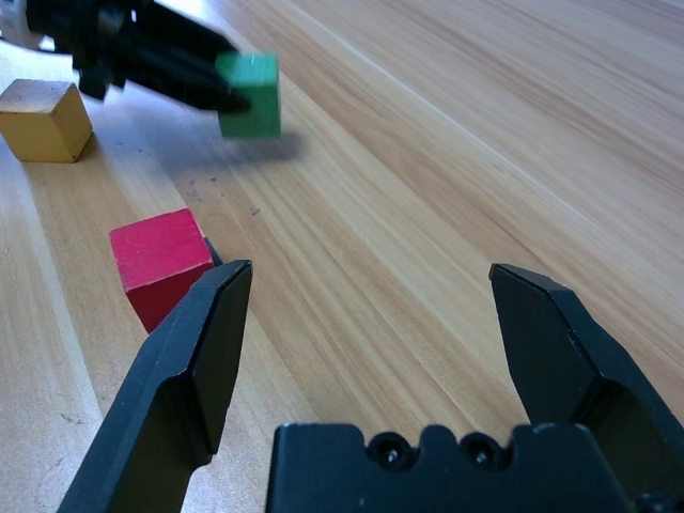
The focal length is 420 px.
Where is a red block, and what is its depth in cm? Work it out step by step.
Location: (162, 255)
Opposite edges: (123, 284), (206, 246)
Span in pixels = sqrt((206 - 123)**2 + (284 - 246)**2) = 91 px
Actual span ~ 3.9 cm
Depth = focal length * actual span / span in pixels = 420 * 3.9 / 91 = 18.0 cm
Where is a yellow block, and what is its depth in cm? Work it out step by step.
Location: (46, 127)
Opposite edges: (46, 81), (46, 160)
Span in pixels = 160 - 81 = 79 px
Actual span ~ 5.2 cm
Depth = focal length * actual span / span in pixels = 420 * 5.2 / 79 = 27.6 cm
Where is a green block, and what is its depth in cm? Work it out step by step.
Location: (250, 74)
Opposite edges: (246, 54), (250, 137)
Span in pixels = sqrt((250 - 246)**2 + (137 - 54)**2) = 83 px
Actual span ~ 5.4 cm
Depth = focal length * actual span / span in pixels = 420 * 5.4 / 83 = 27.3 cm
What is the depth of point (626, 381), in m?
0.076
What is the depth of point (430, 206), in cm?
27.9
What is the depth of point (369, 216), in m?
0.271
